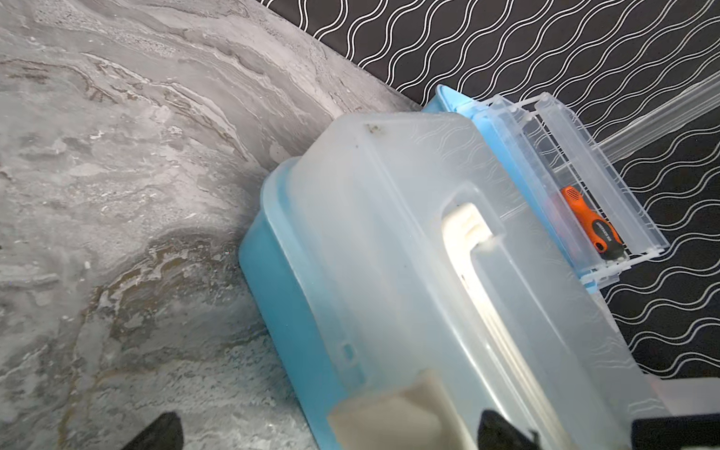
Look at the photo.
depth to the point at (106, 124): 19.2 centimeters.
lens-to-point at (111, 398) distance: 13.9 centimeters.
the point at (70, 100) camera depth: 18.4 centimeters.
3D dist the point at (112, 236) to the point at (462, 264): 18.8 centimeters.
